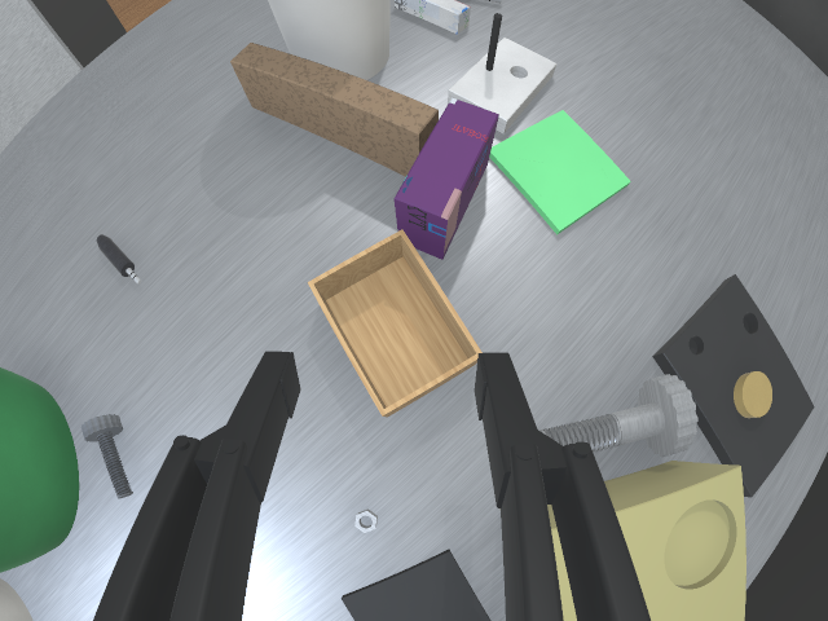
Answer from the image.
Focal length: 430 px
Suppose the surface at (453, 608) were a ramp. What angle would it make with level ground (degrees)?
0

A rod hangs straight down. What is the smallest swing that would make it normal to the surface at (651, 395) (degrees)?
90

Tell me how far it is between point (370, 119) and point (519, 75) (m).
0.120

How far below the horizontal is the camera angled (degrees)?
75

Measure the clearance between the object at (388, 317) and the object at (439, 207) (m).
0.004

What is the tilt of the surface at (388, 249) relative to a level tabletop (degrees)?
89

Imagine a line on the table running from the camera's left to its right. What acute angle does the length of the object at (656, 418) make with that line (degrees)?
8

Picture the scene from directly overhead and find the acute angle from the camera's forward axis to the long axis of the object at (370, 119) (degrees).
55

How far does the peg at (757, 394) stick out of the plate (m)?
0.008

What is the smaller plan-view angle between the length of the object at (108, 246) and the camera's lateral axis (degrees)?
36

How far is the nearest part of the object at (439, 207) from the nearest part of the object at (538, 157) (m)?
0.005

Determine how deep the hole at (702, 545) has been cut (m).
0.005

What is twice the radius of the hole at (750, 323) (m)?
0.013

